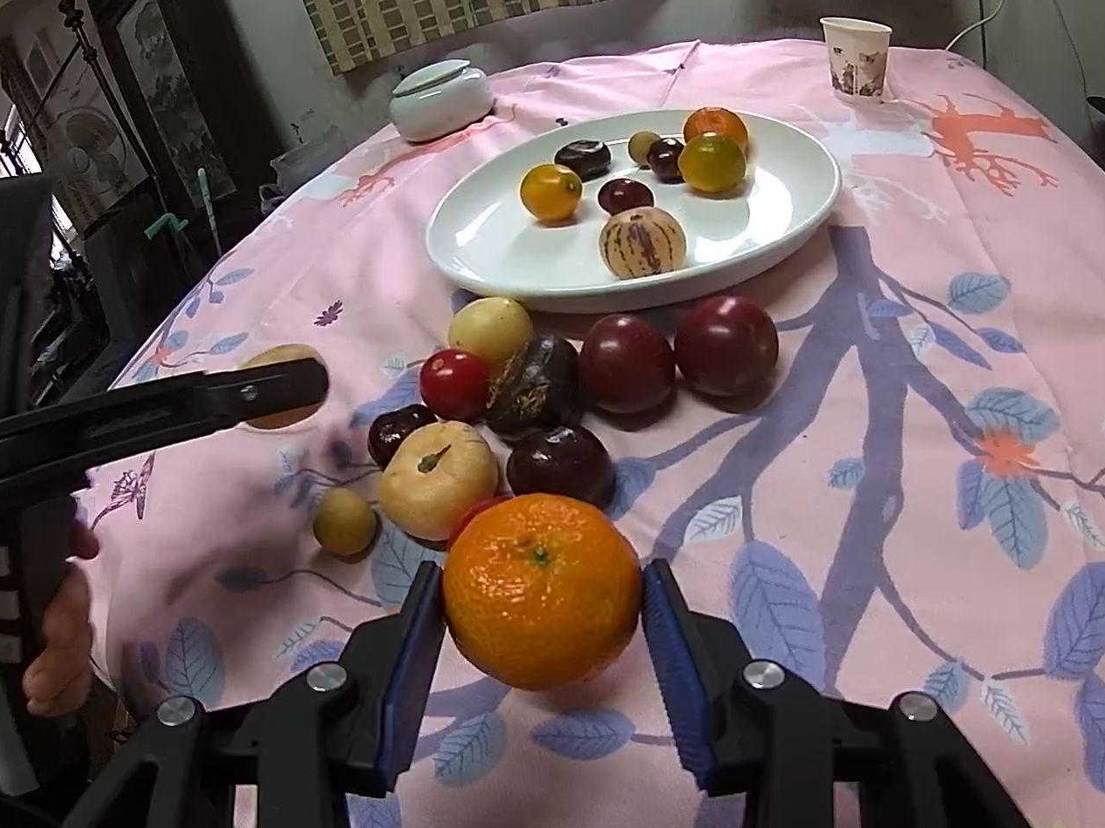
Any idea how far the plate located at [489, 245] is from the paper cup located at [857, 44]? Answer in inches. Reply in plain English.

The real-world distance between the plate located at [489, 245] and the paper cup located at [857, 44] is approximately 15.7 inches.

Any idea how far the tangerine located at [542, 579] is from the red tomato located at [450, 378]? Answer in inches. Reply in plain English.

The real-world distance between the tangerine located at [542, 579] and the red tomato located at [450, 378] is approximately 5.1 inches.

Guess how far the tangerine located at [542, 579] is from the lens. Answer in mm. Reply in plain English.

The tangerine located at [542, 579] is at a depth of 106 millimetres.

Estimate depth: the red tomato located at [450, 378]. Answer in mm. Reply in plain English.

In this image, the depth of the red tomato located at [450, 378] is roughly 217 millimetres.

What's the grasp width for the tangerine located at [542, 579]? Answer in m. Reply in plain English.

Side to side, the width of the tangerine located at [542, 579] is about 0.042 metres.

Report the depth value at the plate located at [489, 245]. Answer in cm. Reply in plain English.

The z-distance from the camera to the plate located at [489, 245] is 32.9 centimetres.

